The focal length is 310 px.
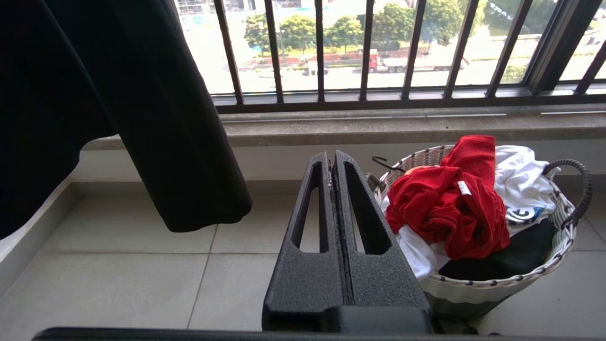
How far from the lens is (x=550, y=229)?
1.918 ft

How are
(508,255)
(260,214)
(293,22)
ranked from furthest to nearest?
(260,214), (293,22), (508,255)

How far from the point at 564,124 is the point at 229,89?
1.00 meters

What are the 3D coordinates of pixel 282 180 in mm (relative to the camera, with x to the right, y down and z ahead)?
(-72, 25, 1063)

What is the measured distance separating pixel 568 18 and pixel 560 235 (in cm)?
59.6

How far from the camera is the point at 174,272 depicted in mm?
922

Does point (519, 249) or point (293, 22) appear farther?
point (293, 22)

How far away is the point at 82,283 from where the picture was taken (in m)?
0.92

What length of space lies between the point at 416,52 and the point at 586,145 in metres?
0.59

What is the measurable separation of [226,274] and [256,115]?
0.50 m

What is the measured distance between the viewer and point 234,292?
868 millimetres

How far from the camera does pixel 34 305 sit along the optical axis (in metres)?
0.87

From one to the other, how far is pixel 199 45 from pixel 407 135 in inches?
26.16

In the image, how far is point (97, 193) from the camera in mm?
1155

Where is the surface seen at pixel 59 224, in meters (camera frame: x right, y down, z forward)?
(-0.858, 0.183, 1.072)

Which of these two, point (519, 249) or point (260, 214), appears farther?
point (260, 214)

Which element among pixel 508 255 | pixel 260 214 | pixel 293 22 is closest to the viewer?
pixel 508 255

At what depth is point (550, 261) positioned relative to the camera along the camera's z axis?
1.721 ft

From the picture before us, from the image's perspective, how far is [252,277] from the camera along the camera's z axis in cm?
89.4

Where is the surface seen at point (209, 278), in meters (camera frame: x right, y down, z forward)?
(-0.276, 0.311, 0.900)

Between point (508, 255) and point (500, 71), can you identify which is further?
point (500, 71)

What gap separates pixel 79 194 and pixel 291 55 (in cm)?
95.3

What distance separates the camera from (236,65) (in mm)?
899
